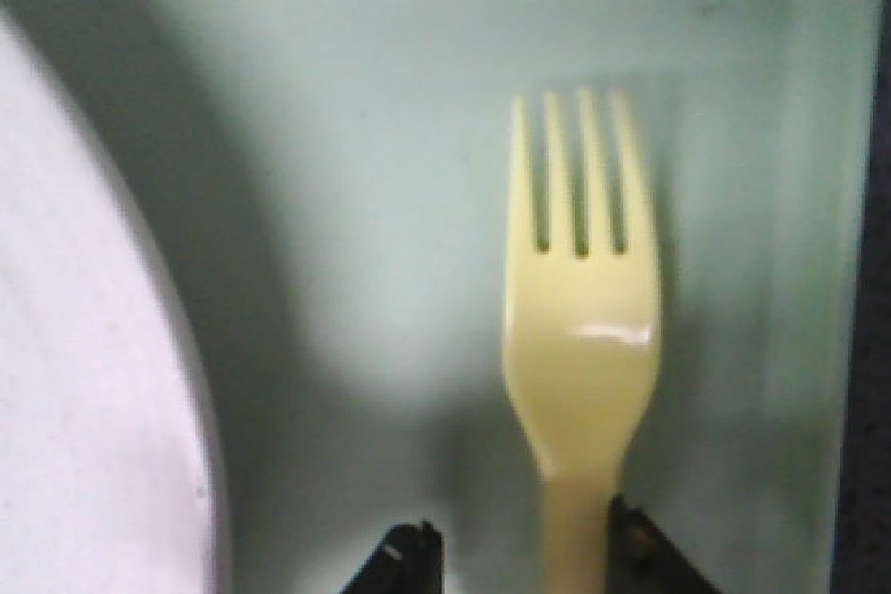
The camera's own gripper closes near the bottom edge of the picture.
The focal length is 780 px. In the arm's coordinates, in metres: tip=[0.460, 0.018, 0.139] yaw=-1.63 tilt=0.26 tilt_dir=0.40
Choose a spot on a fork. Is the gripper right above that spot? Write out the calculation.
Fork: pixel (580, 294)
Where the gripper would land: (533, 550)
Gap right in the picture ≈ 0.008 m
Gap up in the picture ≈ 0.042 m
Picture right, in the arm's axes = (cos(yaw), sin(yaw)) = (cos(-1.63), sin(-1.63)) = (-0.059, -0.998)
Picture up, in the arm's axes = (-sin(yaw), cos(yaw)) = (0.998, -0.059)
Move = gap right · picture right + gap up · picture up = 0.008 · (-0.059, -0.998) + 0.042 · (0.998, -0.059) = (0.041, -0.010) m
Target = tip + move = (0.460, 0.018) + (0.041, -0.010) = (0.501, 0.008) m
Length of the move = √(0.041² + (-0.010)²) = 0.042 m
Lined up (within 0.02 m)? 0.042 ≥ 0.02, so no
